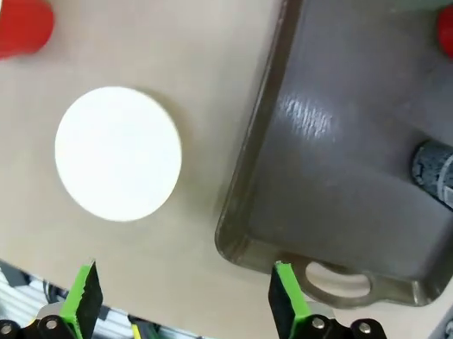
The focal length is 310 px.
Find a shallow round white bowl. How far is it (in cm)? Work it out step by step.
Location: (118, 153)
Edge pixels: (118, 86), (118, 221)
Apparent size = 221 - 86 = 135 px
Actual size ≈ 11.4 cm
Depth = focal length × actual size / apparent size = 310 × 11.4 / 135 = 26.2 cm
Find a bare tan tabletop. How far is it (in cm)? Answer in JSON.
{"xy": [185, 40], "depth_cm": 26.0}
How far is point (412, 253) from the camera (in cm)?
27.5
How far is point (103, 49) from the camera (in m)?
0.275
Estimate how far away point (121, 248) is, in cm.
33.9
